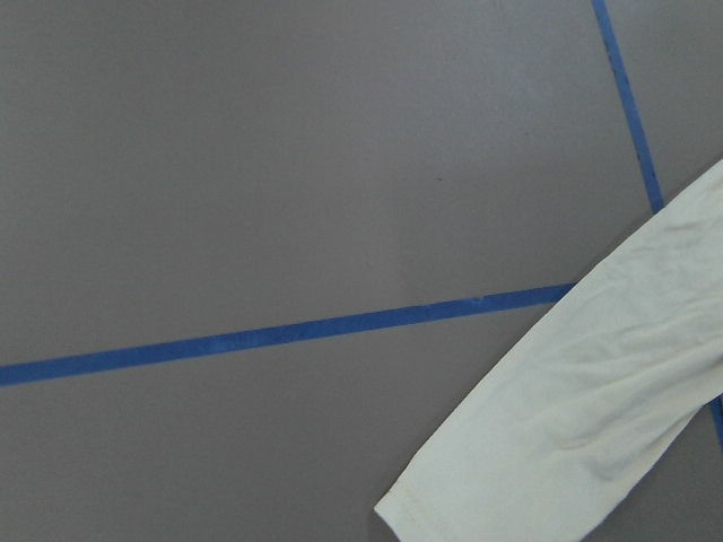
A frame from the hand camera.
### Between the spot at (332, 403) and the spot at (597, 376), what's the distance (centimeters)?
Straight line: 15.4 cm.

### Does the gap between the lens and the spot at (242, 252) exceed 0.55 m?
No.

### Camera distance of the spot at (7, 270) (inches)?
Its depth is about 10.5 in.

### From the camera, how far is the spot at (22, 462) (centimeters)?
Depth: 24.9 cm.

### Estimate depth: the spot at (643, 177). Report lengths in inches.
Roughly 13.5 in from the viewpoint.

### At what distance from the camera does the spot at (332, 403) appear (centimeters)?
I'd say 27.9 cm.

